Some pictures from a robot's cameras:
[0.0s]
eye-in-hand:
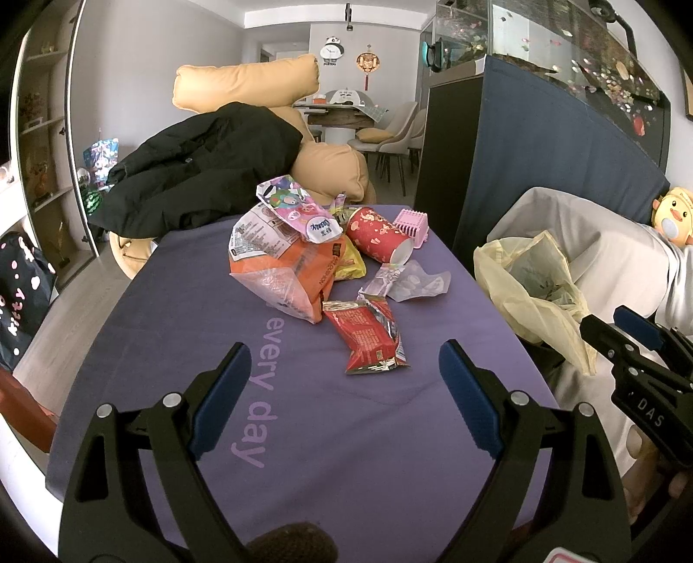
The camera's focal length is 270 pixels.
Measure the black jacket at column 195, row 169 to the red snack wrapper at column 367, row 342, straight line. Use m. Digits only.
0.635
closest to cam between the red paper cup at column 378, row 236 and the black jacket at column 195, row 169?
red paper cup
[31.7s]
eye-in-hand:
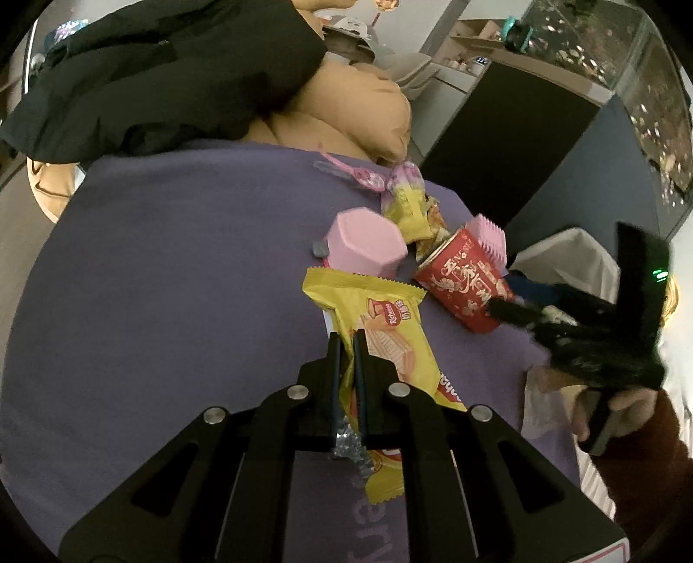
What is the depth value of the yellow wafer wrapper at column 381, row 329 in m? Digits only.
0.127
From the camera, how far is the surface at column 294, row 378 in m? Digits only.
0.149
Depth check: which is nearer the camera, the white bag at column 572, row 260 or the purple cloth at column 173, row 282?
purple cloth
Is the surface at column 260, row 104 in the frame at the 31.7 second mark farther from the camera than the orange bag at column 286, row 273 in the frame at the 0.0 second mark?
yes
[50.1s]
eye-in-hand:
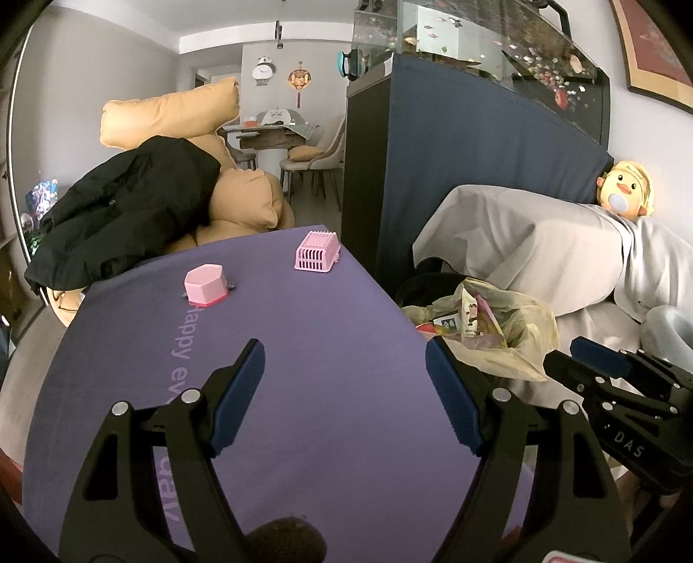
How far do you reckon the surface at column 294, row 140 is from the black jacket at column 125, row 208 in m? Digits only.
2.260
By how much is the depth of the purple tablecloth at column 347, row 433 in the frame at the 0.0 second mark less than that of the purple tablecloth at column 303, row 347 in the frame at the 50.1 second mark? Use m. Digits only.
0.094
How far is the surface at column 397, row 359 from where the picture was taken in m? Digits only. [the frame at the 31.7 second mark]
0.120
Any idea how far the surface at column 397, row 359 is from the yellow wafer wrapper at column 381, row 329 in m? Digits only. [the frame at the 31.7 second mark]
0.016
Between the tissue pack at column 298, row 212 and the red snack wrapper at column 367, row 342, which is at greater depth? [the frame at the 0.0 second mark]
tissue pack
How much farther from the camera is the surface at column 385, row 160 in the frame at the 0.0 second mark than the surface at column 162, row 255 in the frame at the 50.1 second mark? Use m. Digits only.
2.071
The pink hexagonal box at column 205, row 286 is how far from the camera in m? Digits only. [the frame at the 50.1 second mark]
0.323
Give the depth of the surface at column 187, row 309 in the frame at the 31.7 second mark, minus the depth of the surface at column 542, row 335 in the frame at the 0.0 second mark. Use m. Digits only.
-0.104
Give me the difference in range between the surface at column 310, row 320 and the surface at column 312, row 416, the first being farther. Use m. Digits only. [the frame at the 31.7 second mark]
0.109
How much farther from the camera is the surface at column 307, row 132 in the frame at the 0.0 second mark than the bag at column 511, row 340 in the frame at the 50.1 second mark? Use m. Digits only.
0.620
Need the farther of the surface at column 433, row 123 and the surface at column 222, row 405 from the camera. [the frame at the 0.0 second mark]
surface at column 433, row 123
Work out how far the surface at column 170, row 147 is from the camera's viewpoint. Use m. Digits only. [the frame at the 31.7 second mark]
0.230
